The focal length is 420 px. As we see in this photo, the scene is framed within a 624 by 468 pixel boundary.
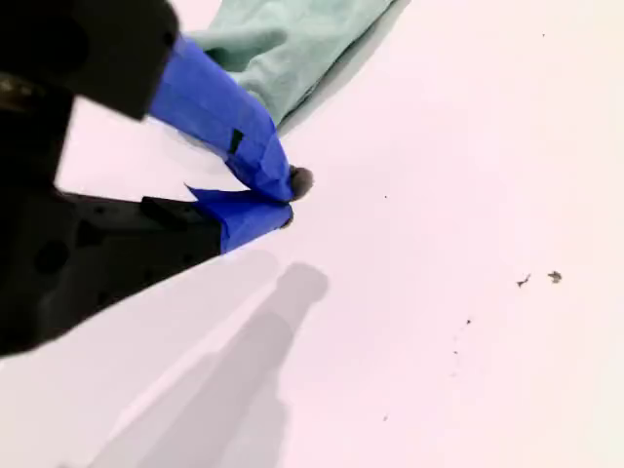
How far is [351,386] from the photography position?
0.12 m

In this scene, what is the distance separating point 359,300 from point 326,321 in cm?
1.4

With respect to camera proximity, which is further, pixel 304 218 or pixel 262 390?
pixel 304 218

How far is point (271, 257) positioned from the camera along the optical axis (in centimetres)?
17.7

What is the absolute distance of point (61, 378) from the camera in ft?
0.57

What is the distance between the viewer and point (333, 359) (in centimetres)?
13.2

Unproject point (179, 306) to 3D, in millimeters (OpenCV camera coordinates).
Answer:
(-64, 37, 177)

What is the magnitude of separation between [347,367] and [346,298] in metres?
0.03

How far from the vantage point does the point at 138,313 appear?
185mm

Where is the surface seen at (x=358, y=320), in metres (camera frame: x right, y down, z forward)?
(0.008, 0.034, 0.138)

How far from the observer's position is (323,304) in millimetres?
148

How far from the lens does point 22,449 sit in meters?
0.16

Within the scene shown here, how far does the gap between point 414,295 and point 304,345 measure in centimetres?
4.1

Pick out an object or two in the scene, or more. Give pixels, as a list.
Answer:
- t-shirt (293, 50)

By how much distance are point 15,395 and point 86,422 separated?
0.170ft

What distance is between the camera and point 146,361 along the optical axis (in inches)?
6.38
